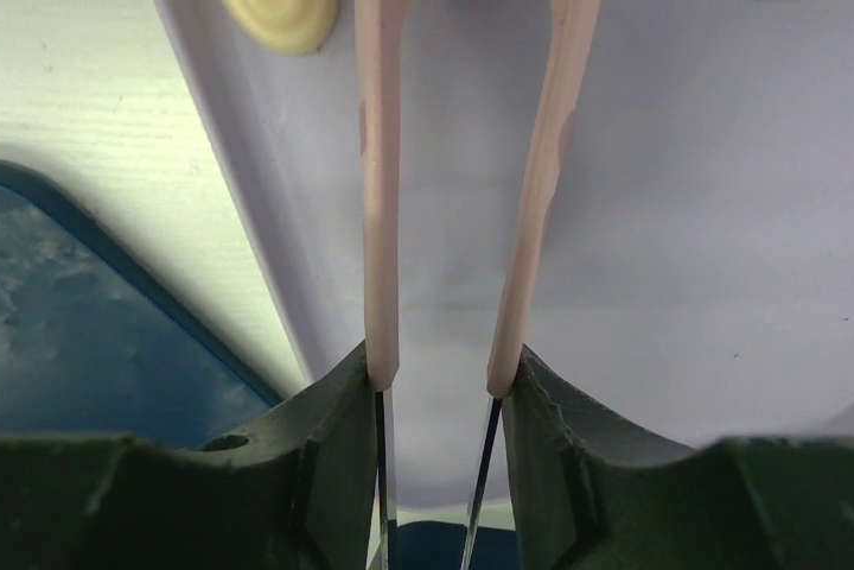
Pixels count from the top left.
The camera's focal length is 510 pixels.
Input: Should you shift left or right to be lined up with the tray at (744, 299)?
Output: I'm going with right.
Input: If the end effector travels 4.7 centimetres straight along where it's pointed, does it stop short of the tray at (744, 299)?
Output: no
